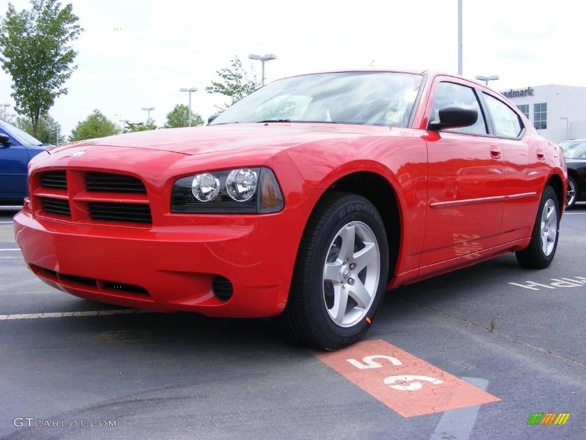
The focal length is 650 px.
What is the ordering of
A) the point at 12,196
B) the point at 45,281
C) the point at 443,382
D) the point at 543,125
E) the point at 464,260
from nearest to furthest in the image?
the point at 443,382 < the point at 45,281 < the point at 464,260 < the point at 12,196 < the point at 543,125

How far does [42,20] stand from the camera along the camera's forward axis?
2184 cm

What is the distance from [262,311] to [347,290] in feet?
1.84

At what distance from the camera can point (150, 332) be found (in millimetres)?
3551

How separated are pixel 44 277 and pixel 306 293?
1.39m

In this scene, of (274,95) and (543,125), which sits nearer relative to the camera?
(274,95)

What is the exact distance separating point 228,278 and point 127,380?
0.62 metres

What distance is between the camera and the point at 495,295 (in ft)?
15.4

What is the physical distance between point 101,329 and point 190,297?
3.24ft

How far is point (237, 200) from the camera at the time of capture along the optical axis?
9.16 ft

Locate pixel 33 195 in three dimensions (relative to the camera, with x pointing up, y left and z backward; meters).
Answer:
(0.13, 1.36, -3.41)

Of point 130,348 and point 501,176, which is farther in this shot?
point 501,176

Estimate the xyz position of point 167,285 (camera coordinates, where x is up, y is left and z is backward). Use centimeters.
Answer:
(-29, 55, -283)

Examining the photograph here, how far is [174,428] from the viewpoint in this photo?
2.33 m

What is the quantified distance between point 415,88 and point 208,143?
5.39 ft

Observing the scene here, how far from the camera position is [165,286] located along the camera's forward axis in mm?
2836

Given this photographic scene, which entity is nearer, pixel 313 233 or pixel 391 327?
pixel 313 233

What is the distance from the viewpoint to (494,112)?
5.03 m

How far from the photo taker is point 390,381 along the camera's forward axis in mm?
2867

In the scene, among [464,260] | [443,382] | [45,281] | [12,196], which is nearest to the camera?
[443,382]

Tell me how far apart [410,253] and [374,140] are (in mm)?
706

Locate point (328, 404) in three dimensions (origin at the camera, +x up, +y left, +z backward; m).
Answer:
(-0.73, -0.14, -2.58)

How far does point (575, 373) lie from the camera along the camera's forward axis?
9.93 feet
